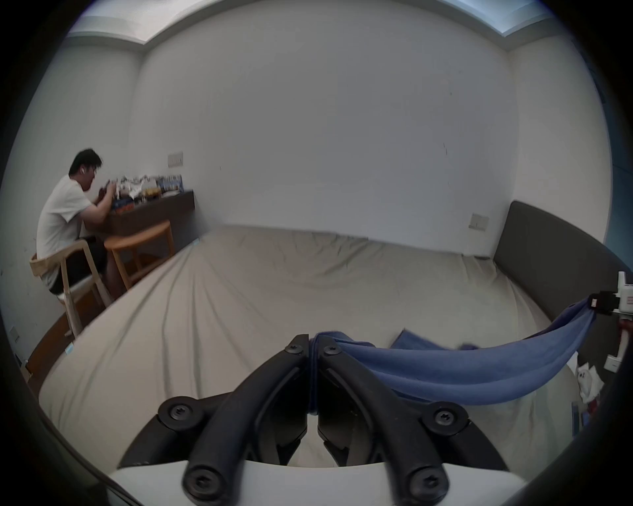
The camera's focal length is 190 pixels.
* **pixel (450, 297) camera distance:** 63 centimetres.
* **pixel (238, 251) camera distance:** 85 centimetres.
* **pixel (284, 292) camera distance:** 62 centimetres.
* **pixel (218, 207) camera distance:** 115 centimetres.
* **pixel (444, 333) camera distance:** 46 centimetres.
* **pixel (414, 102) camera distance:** 72 centimetres.
